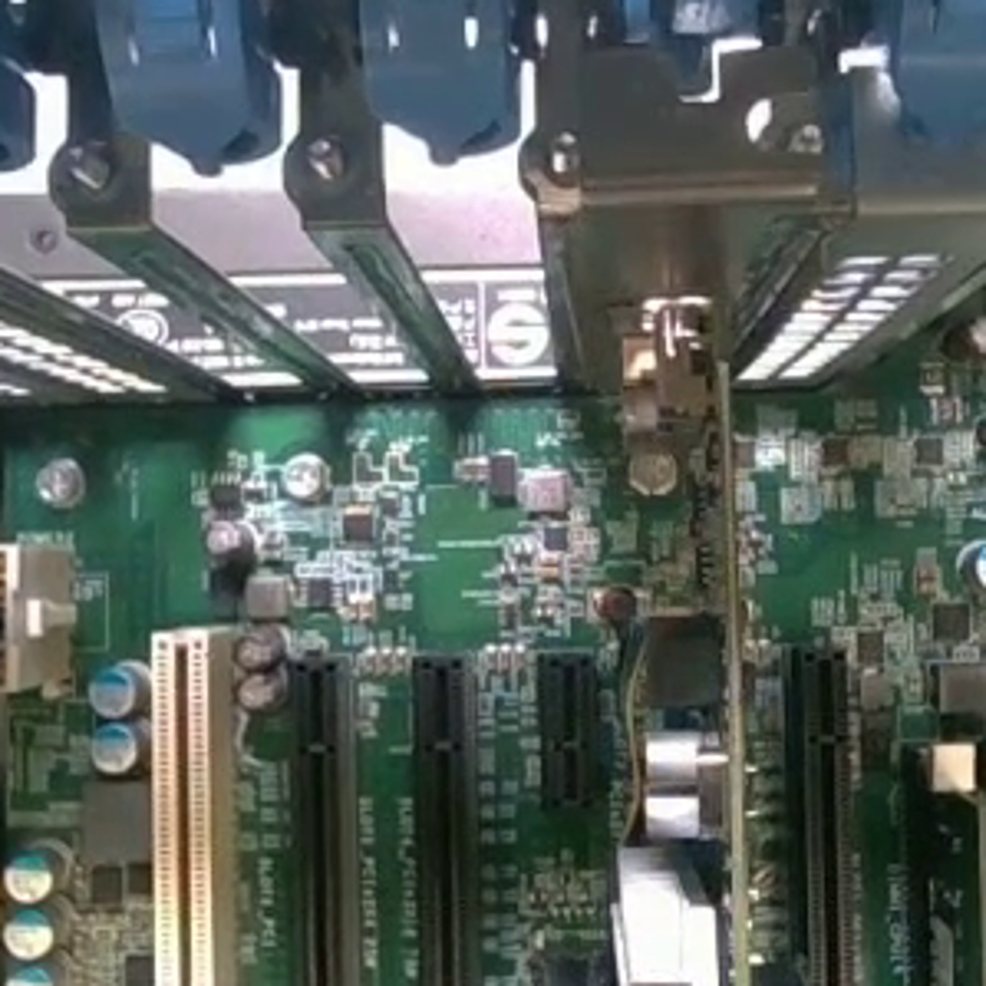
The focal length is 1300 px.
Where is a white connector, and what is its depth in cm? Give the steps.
Pixel: (31, 661)
Endpoints: (8, 545), (8, 690)
Apparent size = 690 − 545 = 145 px
Actual size ≈ 2.2 cm
Depth = focal length × actual size ÷ apparent size = 1300 × 2.2 ÷ 145 = 19.7 cm
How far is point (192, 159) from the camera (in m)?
0.10
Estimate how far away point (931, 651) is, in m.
0.22
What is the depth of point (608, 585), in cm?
21.9
